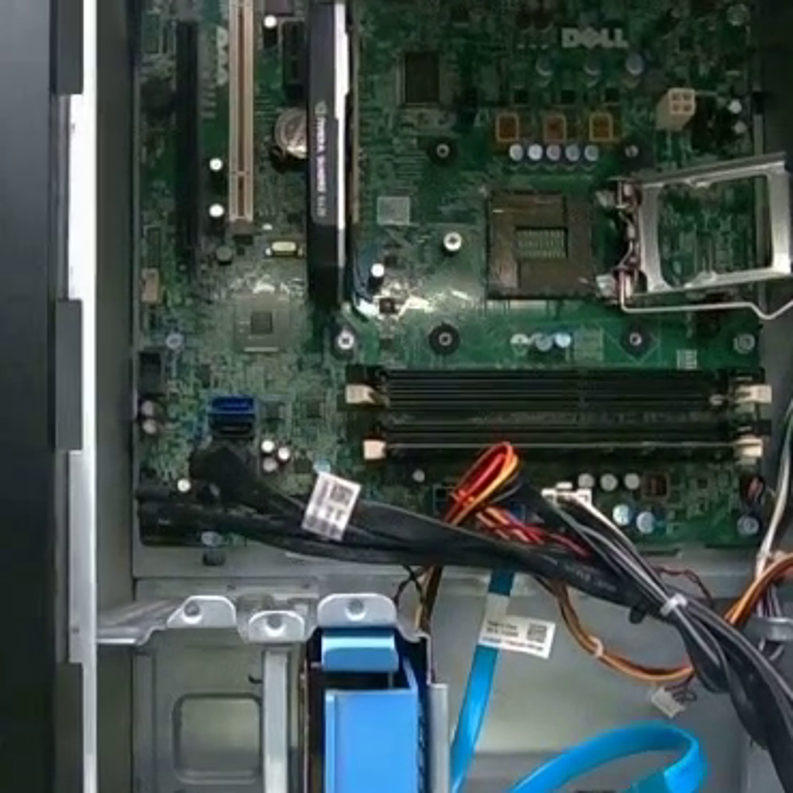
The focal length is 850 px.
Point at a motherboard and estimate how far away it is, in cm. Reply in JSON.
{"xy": [446, 230], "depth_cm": 33.3}
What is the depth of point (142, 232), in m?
0.335
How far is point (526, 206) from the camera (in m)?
0.332
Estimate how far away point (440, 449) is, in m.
0.307
